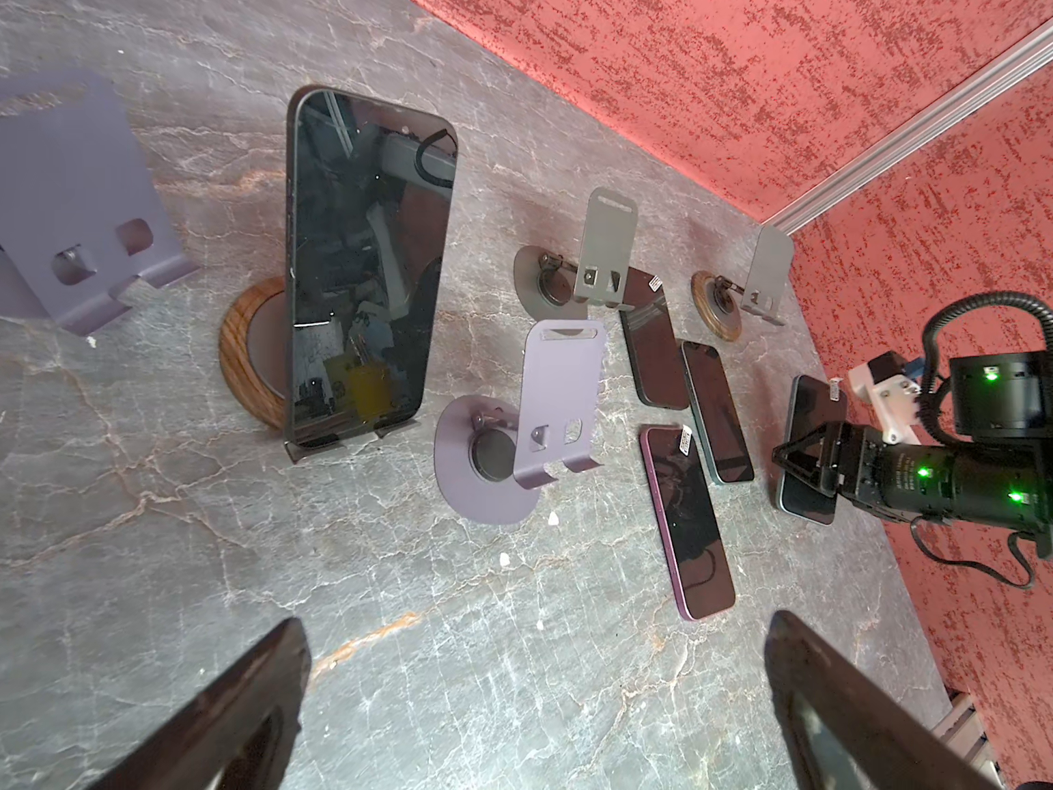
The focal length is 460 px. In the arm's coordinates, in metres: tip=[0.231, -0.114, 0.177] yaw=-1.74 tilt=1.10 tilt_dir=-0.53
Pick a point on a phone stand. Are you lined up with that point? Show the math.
Phone stand: at (489, 463)
Where the gripper would land, going straight down: (320, 653)
Offset right in the image ≈ 0.081 m
Offset up in the image ≈ 0.102 m
Image right, in the arm's axes = (cos(yaw), sin(yaw)) = (cos(-1.74), sin(-1.74)) = (-0.168, -0.986)
Image up, in the arm's axes = (-sin(yaw), cos(yaw)) = (0.986, -0.168)
Move = offset right * image right + offset up * image up = 0.081 * (-0.168, -0.986) + 0.102 * (0.986, -0.168) = (0.087, -0.097) m
Goal = tip + move = (0.231, -0.114) + (0.087, -0.097) = (0.318, -0.211) m
Distance to move = sqrt(0.087^2 + (-0.097)^2) = 0.130 m
Lined up (within 0.02 m)? 0.130 >= 0.02, so no
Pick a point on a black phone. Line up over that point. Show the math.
Black phone: at (649, 330)
Where the gripper would land, going straight down: (320, 653)
Offset right in the image ≈ 0.258 m
Offset up in the image ≈ 0.269 m
Image right, in the arm's axes = (cos(yaw), sin(yaw)) = (cos(-1.74), sin(-1.74)) = (-0.168, -0.986)
Image up, in the arm's axes = (-sin(yaw), cos(yaw)) = (0.986, -0.168)
Move = offset right * image right + offset up * image up = 0.258 * (-0.168, -0.986) + 0.269 * (0.986, -0.168) = (0.222, -0.300) m
Goal = tip + move = (0.231, -0.114) + (0.222, -0.300) = (0.453, -0.414) m
Distance to move = sqrt(0.222^2 + (-0.300)^2) = 0.373 m
Already lined up (within 0.02 m)? 0.373 >= 0.02, so no
